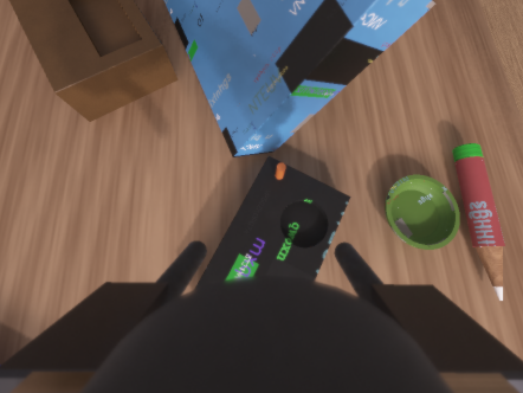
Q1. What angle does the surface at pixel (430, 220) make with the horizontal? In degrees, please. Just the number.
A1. 0

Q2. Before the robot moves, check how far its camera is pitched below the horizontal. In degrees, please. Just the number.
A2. 77

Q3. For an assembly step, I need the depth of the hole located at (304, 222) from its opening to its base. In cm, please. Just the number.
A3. 0.7

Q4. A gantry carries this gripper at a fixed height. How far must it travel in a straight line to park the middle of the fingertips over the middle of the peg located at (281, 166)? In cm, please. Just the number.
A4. 5.2

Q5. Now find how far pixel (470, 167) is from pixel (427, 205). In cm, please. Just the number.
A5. 4.2

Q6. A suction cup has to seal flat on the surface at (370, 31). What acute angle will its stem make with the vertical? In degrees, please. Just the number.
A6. 90

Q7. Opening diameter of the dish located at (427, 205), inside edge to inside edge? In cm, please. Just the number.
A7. 4.7

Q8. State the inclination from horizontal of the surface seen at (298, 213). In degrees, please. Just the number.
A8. 0

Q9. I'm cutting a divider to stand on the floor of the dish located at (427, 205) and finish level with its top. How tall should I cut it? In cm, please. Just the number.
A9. 1.1

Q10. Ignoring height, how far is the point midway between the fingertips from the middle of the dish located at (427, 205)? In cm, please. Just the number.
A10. 11.4

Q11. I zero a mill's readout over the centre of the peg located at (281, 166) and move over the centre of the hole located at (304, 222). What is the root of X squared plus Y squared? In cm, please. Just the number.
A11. 3.6

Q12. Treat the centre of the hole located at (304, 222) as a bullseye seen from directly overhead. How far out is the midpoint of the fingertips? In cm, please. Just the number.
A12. 3.0

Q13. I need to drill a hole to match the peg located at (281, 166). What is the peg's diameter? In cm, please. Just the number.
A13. 0.6

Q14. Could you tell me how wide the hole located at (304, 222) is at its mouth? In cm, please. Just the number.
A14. 3.2

